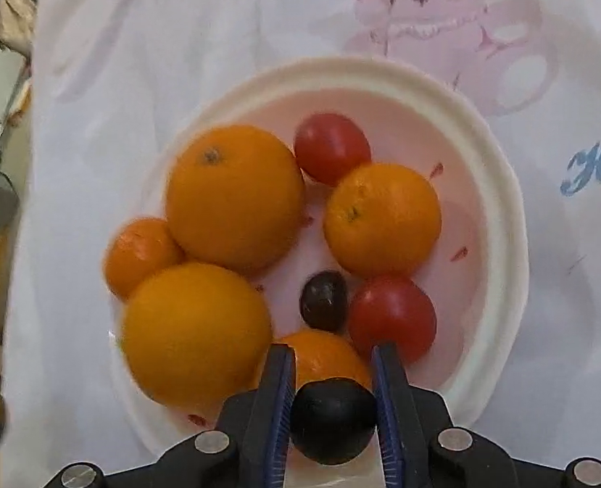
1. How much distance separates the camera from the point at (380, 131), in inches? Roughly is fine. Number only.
7
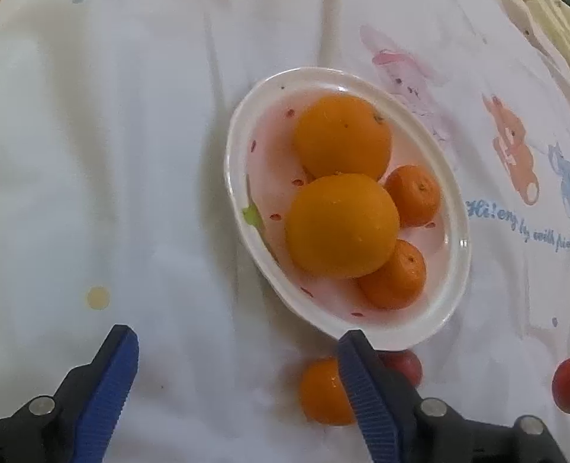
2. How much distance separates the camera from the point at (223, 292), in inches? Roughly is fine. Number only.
7
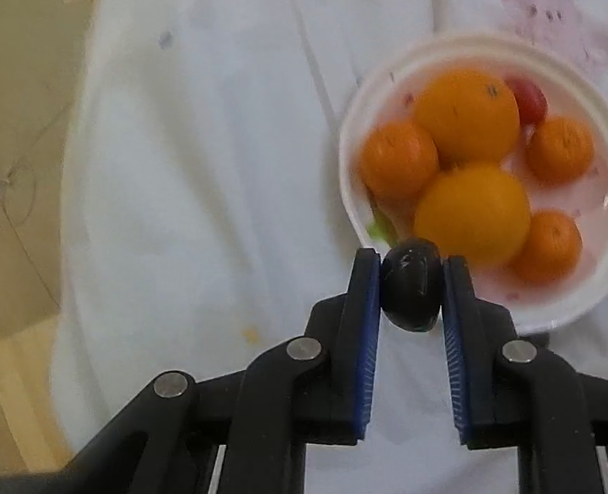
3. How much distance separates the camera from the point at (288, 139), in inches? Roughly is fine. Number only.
10
